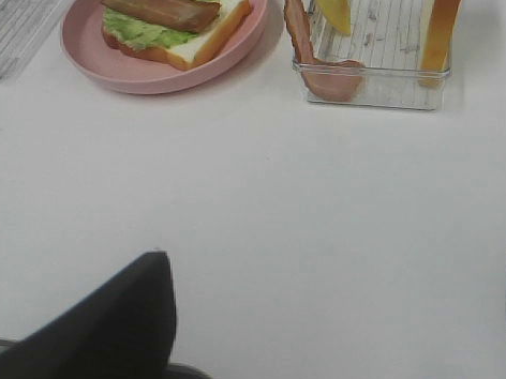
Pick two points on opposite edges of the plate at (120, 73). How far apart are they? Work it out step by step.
Actual size: about 19.9 cm
Edges: (62, 44), (266, 3)
Size in the image = sqrt((266 - 62)^2 + (44 - 3)^2) = 208 px
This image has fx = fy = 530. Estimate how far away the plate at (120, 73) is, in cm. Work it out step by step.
Distance from the camera = focal length * actual size / size in the image = 530 * 19.9 / 208 = 50.7 cm
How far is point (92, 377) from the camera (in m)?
0.08
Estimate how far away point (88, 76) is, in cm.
48.8
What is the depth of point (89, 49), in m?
0.54
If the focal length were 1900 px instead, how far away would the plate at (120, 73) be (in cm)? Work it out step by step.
Distance from the camera = focal length * actual size / size in the image = 1900 * 19.9 / 208 = 181.8 cm
